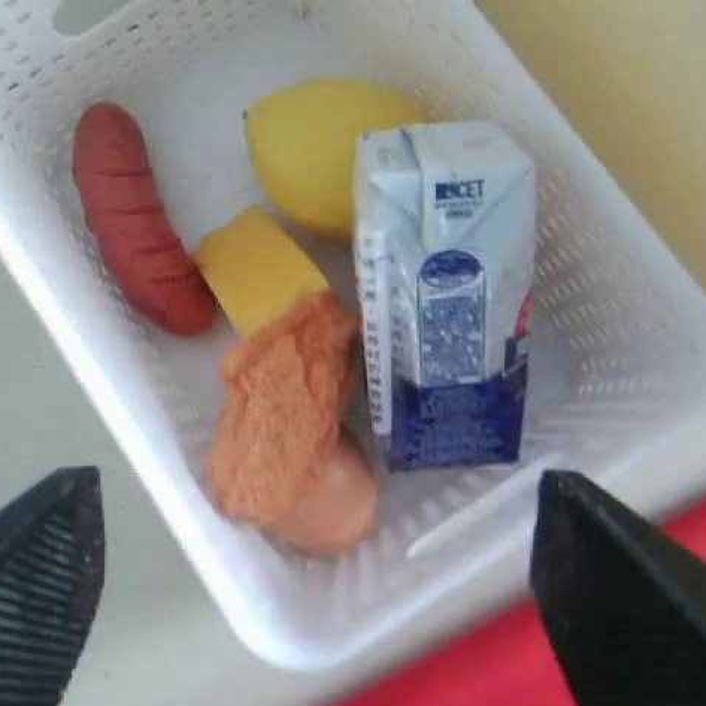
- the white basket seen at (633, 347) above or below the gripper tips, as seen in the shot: above
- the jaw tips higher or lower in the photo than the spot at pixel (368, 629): higher
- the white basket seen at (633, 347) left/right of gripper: right
